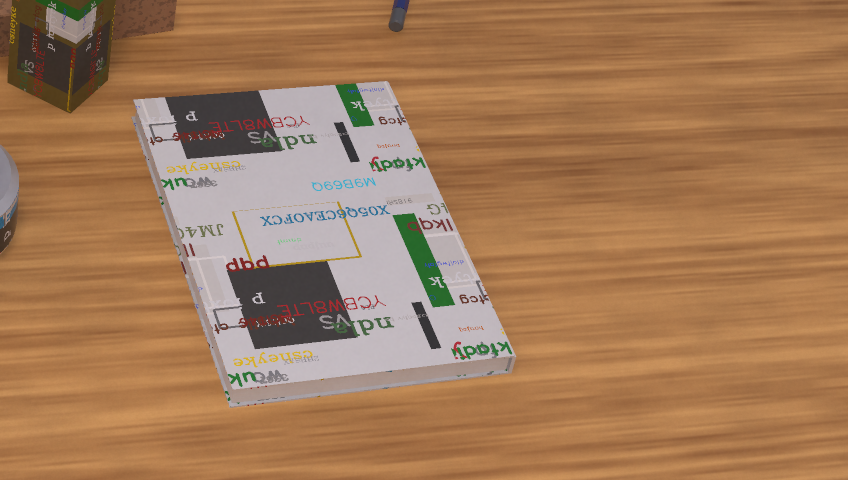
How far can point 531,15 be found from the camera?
1.305 metres

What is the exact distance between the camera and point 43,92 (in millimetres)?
1169

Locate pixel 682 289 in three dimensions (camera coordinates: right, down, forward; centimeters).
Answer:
(13.6, 2.6, 115.2)

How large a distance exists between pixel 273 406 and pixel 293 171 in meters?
0.156

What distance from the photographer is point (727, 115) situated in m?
1.268

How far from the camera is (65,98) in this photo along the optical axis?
1163mm

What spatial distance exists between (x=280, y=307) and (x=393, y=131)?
154 mm

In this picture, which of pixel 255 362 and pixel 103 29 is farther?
pixel 103 29

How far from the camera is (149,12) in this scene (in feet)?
3.995

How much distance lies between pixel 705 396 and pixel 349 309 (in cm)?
18.4

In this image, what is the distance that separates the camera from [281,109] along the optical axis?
1182 millimetres

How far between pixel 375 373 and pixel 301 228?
0.102 metres

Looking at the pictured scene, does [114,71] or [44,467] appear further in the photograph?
[114,71]

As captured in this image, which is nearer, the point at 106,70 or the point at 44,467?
the point at 44,467

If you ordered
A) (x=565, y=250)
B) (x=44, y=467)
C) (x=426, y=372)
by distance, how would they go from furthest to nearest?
1. (x=565, y=250)
2. (x=426, y=372)
3. (x=44, y=467)

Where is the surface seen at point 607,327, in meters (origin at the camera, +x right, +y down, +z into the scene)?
(0.094, 0.045, 1.122)

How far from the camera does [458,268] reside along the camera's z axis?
1115 mm

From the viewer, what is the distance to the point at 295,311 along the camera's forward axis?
3.518ft

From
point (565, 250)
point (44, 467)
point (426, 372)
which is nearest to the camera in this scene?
point (44, 467)

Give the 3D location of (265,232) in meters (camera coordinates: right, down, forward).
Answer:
(-0.080, -0.004, 1.110)

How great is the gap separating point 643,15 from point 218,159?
1.033 feet

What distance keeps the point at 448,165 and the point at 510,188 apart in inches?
1.42

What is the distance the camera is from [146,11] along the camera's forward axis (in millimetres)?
1216
